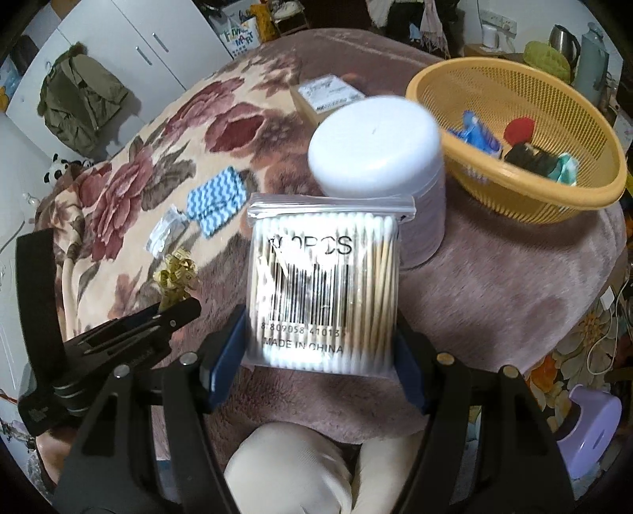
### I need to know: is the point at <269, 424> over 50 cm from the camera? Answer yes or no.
no

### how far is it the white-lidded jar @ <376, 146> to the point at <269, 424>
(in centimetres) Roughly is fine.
28 cm

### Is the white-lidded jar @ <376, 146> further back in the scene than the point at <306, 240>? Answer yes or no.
yes

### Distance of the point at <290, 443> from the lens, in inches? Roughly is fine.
7 in

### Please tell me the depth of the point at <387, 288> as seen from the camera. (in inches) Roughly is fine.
4 in

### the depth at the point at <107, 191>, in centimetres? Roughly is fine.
78 cm

